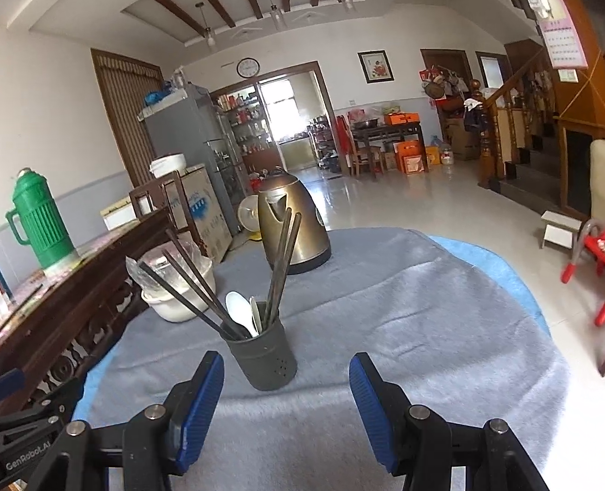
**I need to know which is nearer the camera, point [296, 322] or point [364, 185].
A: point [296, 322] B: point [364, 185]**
A

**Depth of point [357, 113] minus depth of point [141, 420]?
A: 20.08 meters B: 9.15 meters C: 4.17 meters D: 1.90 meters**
C

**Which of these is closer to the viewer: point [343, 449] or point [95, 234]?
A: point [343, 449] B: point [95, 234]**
A

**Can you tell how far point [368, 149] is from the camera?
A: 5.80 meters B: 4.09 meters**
B

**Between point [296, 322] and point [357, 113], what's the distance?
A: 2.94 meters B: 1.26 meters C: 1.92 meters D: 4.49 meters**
D

